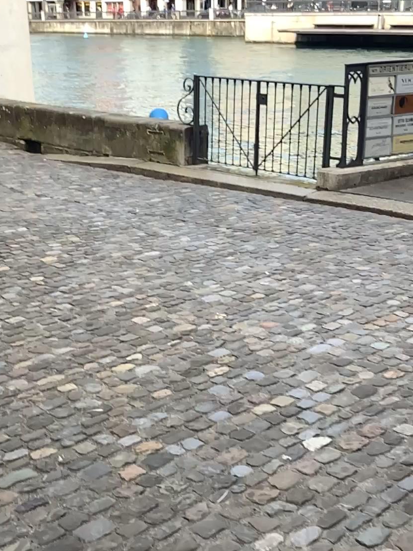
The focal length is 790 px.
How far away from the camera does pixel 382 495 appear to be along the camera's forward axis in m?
2.63

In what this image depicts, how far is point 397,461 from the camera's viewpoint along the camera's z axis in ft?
9.35

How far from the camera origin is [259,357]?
12.4 feet

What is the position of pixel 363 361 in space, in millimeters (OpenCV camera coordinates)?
(752, 411, 3768)

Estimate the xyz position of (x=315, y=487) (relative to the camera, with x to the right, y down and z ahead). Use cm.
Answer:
(37, 73, 267)

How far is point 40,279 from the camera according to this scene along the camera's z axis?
16.2ft

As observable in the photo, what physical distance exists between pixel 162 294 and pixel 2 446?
1911 millimetres

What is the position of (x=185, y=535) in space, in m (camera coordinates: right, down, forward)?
(-0.07, 0.80, 2.39)

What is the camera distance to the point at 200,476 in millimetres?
2726

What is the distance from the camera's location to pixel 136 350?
3855 millimetres

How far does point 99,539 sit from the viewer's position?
2368mm

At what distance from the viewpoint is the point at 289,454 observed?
2.89 meters

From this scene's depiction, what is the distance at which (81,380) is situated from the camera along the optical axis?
3.52 m
